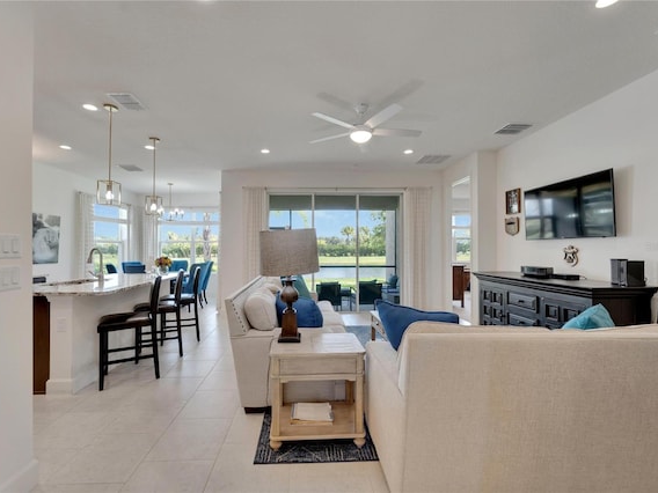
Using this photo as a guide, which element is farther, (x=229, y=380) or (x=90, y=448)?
(x=229, y=380)

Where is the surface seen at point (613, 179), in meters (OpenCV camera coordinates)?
(2.63, -0.62, 3.38)

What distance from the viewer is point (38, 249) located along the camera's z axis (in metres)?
5.94

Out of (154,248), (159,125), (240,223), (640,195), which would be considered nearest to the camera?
(640,195)

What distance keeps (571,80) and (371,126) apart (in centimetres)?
177

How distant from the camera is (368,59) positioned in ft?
9.05

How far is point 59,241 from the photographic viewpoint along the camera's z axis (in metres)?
6.51

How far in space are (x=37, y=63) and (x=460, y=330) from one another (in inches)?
140

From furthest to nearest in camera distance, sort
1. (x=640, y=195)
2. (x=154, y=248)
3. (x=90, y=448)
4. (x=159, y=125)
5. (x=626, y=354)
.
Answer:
(x=154, y=248), (x=159, y=125), (x=640, y=195), (x=90, y=448), (x=626, y=354)

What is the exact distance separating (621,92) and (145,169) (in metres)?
6.85

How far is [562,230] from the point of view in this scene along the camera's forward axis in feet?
13.0

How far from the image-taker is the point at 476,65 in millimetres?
2892

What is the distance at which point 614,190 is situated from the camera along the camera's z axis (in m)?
3.38

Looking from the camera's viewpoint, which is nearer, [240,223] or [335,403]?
[335,403]

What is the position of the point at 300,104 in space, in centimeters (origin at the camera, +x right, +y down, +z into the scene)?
(-29, -145, 360)

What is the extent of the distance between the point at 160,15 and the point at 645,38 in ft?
10.9

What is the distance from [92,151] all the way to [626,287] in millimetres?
6657

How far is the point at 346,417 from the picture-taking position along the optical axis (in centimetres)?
229

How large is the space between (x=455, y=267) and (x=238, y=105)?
233 inches

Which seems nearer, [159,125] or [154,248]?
[159,125]

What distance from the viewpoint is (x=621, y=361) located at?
4.72 feet

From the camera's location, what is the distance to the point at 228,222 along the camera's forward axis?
6.55 m

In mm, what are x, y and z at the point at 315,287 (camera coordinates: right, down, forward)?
(-272, 815, 7003)
